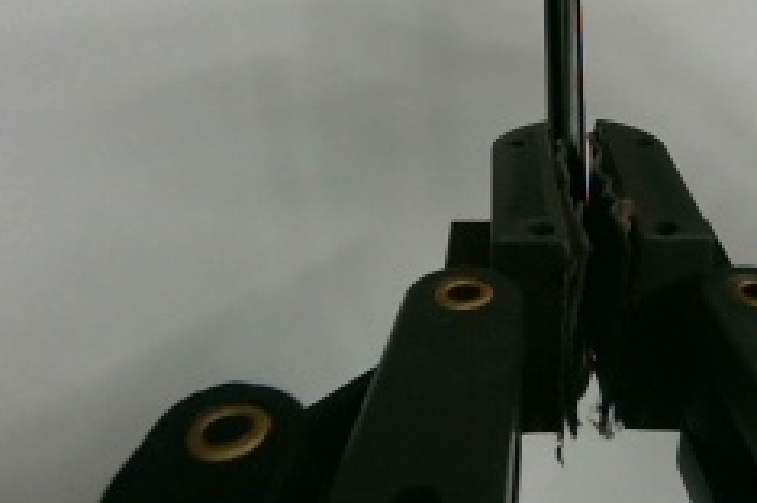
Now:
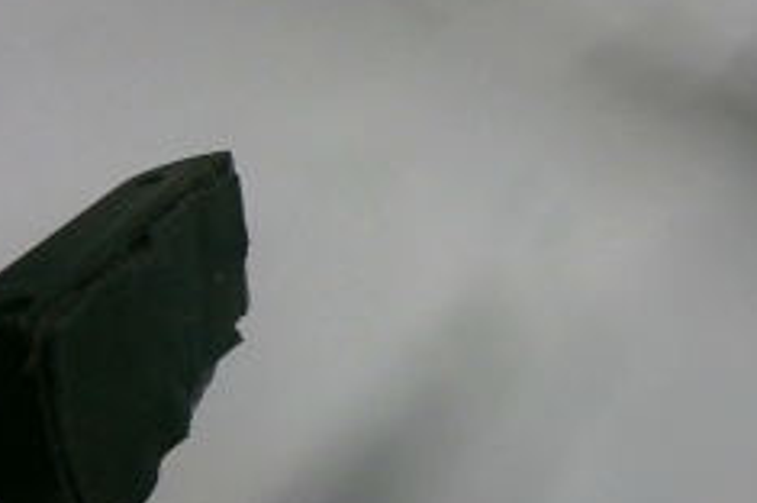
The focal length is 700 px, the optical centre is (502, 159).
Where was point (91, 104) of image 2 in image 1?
[234, 126]
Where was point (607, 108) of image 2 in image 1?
[684, 163]
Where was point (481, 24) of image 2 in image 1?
hidden
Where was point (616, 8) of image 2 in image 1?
[696, 69]
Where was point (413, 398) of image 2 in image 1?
hidden
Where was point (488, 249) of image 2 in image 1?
hidden
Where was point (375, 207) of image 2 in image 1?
hidden
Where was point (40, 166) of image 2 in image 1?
[192, 176]
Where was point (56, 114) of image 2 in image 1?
[206, 132]
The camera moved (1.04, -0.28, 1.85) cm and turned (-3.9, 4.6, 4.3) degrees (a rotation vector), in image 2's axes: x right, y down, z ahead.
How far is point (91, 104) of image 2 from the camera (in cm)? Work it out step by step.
Match in image 1: (234, 126)
Lens distortion: small
With the camera's turn undone = (234, 126) rotated by (3.9, -4.6, -4.3) degrees = (162, 99)
Shift in x = 162 - 91 = 71 px
Pixels from centre = 162 - 502 = -340 px
Depth = (focal length * move right - pixels from centre * move ahead) / shift = (700 * 1.04 - (-340) * 1.85) / 71 = (728 - (-629)) / 71 = 1357 / 71 = 19.1 cm
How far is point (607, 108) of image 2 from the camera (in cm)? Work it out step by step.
Match in image 1: (684, 163)
Lens distortion: small
With the camera's turn undone = (684, 163) rotated by (3.9, -4.6, -4.3) degrees = (624, 104)
Shift in x = 624 - 607 = 17 px
Pixels from centre = 624 - 502 = 122 px
Depth = (focal length * move right - pixels from centre * move ahead) / shift = (700 * 1.04 - 122 * 1.85) / 17 = (728 - 225.7) / 17 = 502.3 / 17 = 29.5 cm
